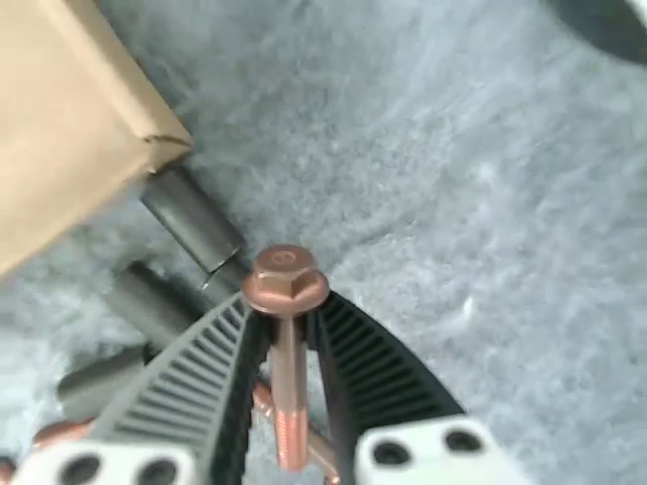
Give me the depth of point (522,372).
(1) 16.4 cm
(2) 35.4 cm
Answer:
1
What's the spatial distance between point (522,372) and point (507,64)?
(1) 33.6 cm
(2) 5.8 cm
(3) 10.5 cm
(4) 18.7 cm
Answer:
3
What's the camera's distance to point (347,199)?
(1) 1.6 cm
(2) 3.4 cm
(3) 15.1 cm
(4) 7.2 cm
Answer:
3
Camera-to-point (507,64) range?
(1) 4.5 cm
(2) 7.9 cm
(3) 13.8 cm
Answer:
3
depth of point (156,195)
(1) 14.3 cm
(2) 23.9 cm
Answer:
1
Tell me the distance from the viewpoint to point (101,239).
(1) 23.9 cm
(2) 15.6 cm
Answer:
2
